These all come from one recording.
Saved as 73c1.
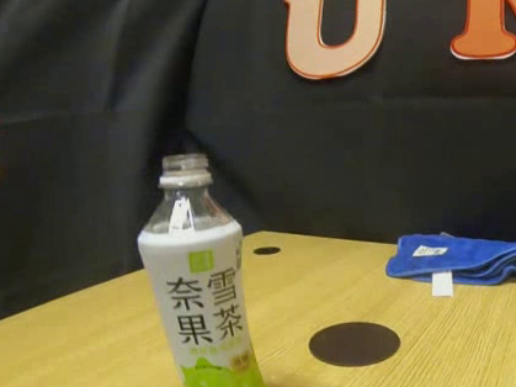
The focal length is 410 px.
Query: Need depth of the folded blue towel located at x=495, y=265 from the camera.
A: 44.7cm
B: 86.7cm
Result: A
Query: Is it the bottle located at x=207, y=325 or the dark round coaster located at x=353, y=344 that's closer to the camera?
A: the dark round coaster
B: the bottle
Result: B
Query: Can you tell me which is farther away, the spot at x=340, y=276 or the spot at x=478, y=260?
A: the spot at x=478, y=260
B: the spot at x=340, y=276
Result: B
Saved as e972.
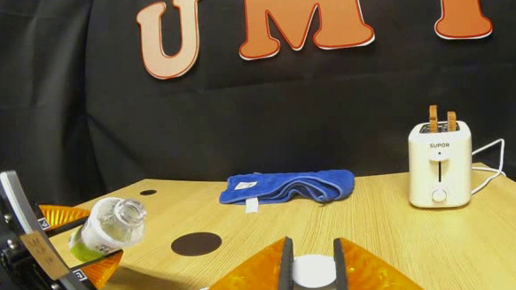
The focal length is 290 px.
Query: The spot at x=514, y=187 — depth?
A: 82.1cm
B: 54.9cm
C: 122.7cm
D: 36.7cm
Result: D
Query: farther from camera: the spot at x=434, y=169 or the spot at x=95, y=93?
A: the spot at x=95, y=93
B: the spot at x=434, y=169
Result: A
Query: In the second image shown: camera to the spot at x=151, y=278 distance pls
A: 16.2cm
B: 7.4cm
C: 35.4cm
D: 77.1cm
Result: C
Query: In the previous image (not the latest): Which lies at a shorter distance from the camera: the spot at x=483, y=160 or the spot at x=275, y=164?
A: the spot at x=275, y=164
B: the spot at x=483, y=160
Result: B
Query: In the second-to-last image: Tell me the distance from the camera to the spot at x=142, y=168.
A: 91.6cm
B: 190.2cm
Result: A
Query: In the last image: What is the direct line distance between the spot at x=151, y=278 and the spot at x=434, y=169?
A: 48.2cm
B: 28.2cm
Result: A
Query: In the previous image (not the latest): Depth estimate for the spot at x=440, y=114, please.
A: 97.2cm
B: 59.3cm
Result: B
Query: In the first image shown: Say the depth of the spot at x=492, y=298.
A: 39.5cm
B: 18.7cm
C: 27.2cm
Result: A
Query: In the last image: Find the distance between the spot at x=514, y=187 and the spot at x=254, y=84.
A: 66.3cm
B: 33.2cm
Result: A
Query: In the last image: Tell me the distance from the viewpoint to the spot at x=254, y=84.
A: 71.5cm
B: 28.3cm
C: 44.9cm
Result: A
